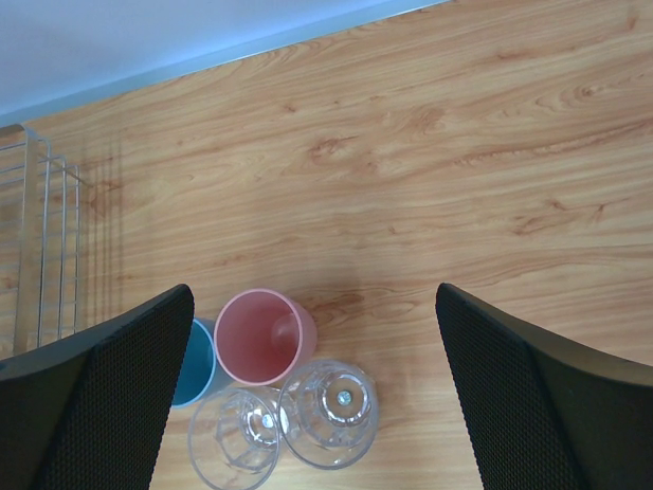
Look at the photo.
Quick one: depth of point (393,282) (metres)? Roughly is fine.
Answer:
It's about 0.42 metres away.
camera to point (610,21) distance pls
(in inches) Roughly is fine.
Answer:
Maybe 17 inches.
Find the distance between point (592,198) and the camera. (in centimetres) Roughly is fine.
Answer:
It's roughly 40 centimetres from the lens.
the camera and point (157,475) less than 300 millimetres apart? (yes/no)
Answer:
No.
